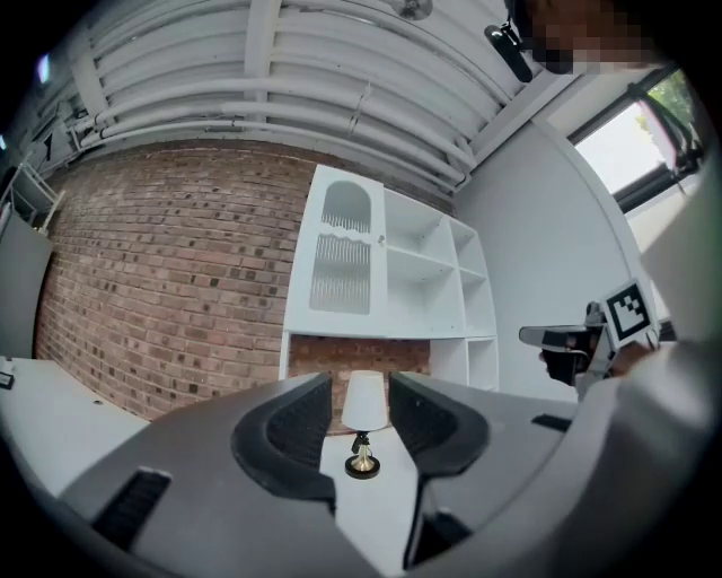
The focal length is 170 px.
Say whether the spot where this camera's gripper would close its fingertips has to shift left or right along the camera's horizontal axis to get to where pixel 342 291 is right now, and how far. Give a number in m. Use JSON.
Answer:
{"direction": "left", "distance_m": 0.065}

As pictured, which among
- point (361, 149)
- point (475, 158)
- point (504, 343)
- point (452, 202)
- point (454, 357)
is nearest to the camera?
point (454, 357)

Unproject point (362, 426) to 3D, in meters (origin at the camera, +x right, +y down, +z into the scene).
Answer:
(0.003, 0.431, 0.450)

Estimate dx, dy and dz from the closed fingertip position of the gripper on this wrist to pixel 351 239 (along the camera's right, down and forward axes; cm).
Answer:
(-4.3, -21.8, 45.4)

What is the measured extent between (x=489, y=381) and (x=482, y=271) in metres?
0.629

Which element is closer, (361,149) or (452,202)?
(361,149)

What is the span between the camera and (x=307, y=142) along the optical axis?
41.20 inches

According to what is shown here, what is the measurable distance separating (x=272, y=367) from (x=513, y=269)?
158.4 cm

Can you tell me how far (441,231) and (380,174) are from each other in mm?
807

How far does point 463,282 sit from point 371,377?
30.92 inches

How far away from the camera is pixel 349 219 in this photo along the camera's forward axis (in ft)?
1.927

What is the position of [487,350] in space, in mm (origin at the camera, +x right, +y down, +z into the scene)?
(695, 342, 787)

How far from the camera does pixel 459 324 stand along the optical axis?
701mm

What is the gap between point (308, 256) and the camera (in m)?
0.492

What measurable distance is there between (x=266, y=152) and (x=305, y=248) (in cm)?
108.6

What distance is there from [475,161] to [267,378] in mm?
1995

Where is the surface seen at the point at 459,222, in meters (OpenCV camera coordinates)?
(0.589, -0.396, 0.910)

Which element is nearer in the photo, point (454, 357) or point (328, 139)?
point (454, 357)

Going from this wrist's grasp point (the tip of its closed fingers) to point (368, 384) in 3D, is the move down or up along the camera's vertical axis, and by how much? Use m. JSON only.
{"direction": "down", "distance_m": 0.260}

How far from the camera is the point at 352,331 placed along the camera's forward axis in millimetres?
477

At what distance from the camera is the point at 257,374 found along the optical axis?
615mm

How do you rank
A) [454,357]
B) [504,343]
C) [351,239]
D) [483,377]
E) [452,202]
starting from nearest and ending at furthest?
[351,239], [454,357], [483,377], [504,343], [452,202]

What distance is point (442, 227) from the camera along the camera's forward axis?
87.3 centimetres

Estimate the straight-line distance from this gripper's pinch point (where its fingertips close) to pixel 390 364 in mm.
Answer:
819

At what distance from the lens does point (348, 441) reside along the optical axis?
0.589 m

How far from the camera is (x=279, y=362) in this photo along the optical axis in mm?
662

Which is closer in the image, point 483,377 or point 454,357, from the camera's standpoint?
point 454,357
